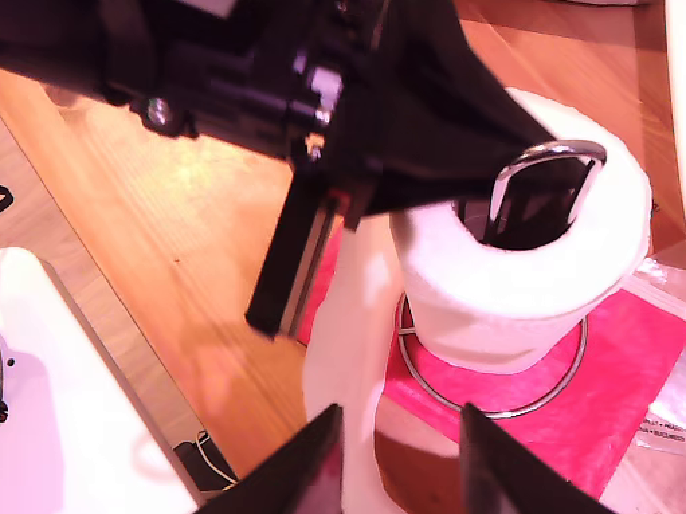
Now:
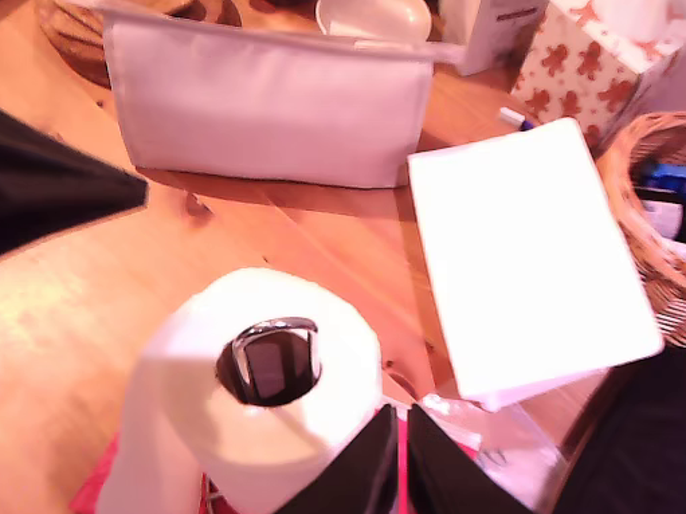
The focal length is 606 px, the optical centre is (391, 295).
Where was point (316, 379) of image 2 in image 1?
[568, 224]
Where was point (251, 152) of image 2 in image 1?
out of view
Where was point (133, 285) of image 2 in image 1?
hidden
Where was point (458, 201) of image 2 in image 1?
out of view
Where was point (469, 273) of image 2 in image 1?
out of view
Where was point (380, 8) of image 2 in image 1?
out of view
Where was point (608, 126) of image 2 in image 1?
out of view
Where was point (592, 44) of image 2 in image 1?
out of view
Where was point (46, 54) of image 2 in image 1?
out of view
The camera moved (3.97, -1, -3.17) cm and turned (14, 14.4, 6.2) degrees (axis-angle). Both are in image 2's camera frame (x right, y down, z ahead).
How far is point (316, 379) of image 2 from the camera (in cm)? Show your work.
In image 1: (568, 224)
Lens distortion: small
With the camera's turn undone = (568, 224) rotated by (-14, -14.4, -6.2) degrees = (410, 363)
Shift in x = 410 − 316 = 94 px
Pixels from centre = 410 − 391 = 19 px
Depth = (focal length × move right − pixels from centre × move ahead) / shift = (606 × 3.97 − 19 × (-3.17)) / 94 = (2405.82 − (-60.23)) / 94 = 2466.05 / 94 = 26.2 cm
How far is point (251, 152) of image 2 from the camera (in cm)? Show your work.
In image 1: out of view, so can't triangulate
Depth ≈ 55.2 cm
